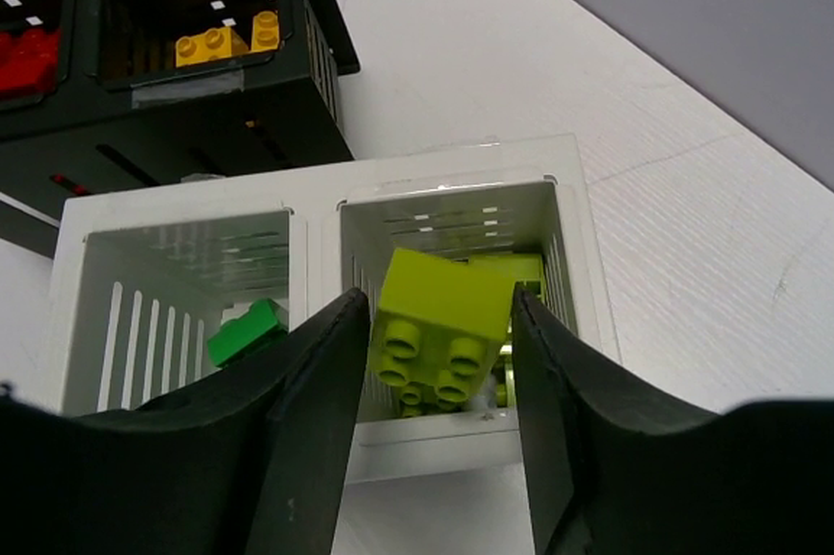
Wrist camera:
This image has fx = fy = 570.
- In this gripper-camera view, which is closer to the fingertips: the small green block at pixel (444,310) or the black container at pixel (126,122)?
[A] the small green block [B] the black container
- A
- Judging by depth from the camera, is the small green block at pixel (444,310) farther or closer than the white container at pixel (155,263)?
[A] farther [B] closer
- B
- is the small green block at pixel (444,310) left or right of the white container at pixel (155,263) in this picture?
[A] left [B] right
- B
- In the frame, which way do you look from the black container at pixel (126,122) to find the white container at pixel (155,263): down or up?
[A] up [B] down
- B
